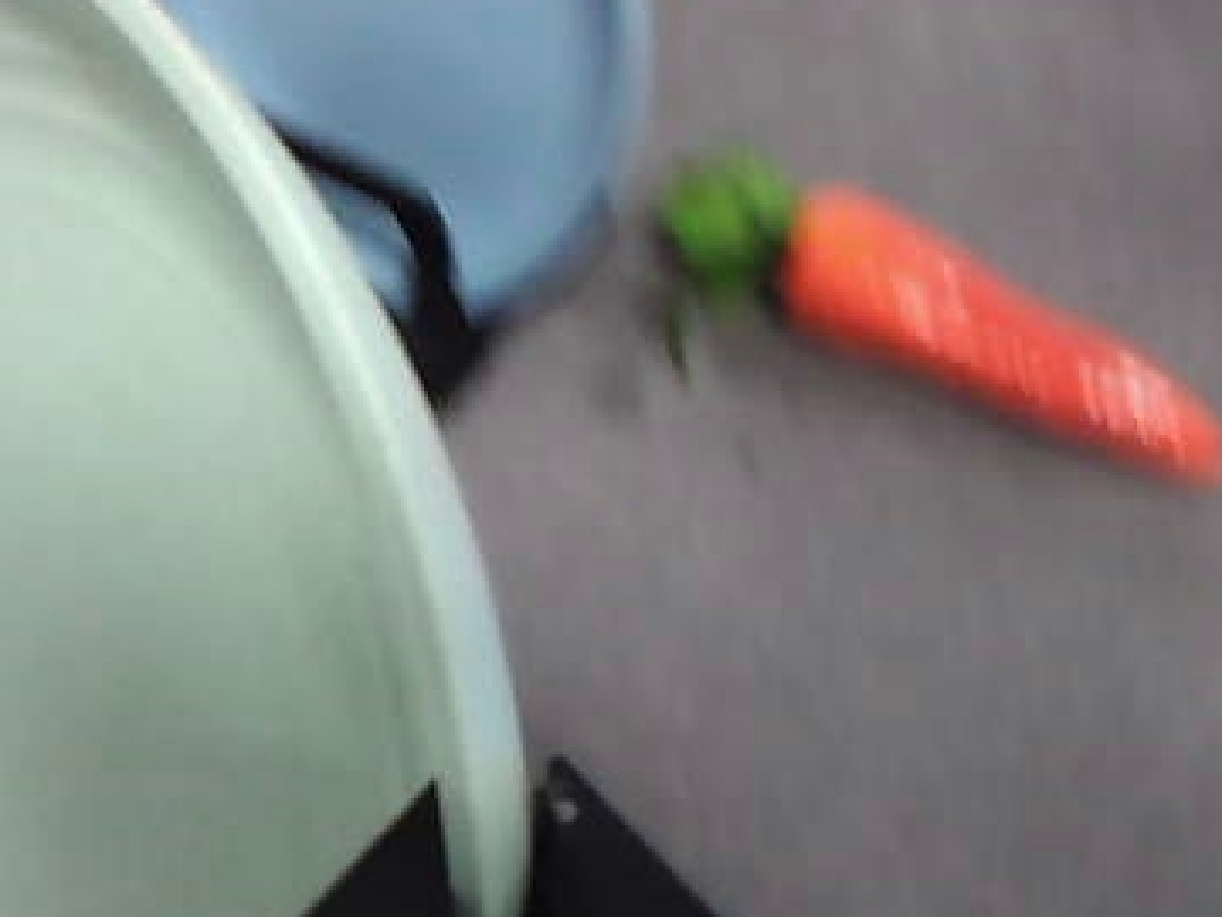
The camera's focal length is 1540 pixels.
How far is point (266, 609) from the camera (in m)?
0.146
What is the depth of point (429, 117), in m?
0.502
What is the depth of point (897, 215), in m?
0.538
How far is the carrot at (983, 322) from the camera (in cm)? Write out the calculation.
Real size ≈ 18.8 cm
Edge pixels: (665, 202), (1205, 406)
Apparent size = √((1205 − 665)² + (406 − 202)²) = 577 px
Depth = focal length × real size / apparent size = 1540 × 18.8 / 577 = 50.2 cm
